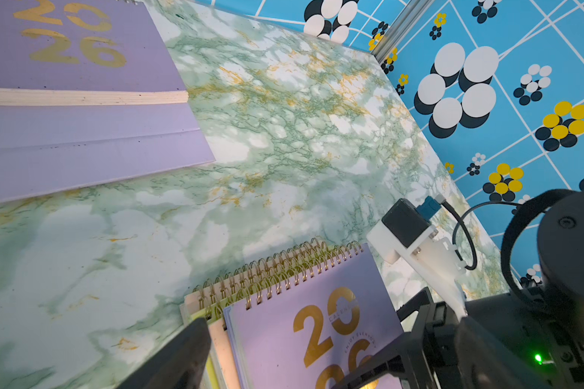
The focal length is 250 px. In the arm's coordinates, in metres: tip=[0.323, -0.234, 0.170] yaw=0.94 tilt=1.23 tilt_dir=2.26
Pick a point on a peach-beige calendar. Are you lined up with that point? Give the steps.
Peach-beige calendar: pixel (228, 362)
Going straight down, the gripper lands at: (235, 361)
Error right in the image ≈ -0.003 m
Error up in the image ≈ 0.000 m
Image right, in the arm's axes = (cos(yaw), sin(yaw)) = (cos(0.94), sin(0.94)) = (0.590, 0.808)
Image up, in the arm's axes = (-sin(yaw), cos(yaw)) = (-0.808, 0.590)
Move = error right × image right + error up × image up = -0.003 × (0.590, 0.808) + 0.000 × (-0.808, 0.590) = (-0.002, -0.002) m
New position = tip + move = (0.323, -0.234) + (-0.002, -0.002) = (0.321, -0.236) m
Distance to move = √((-0.002)² + (-0.002)²) = 0.003 m
Lined up (within 0.02 m)? 0.003 < 0.02, so yes
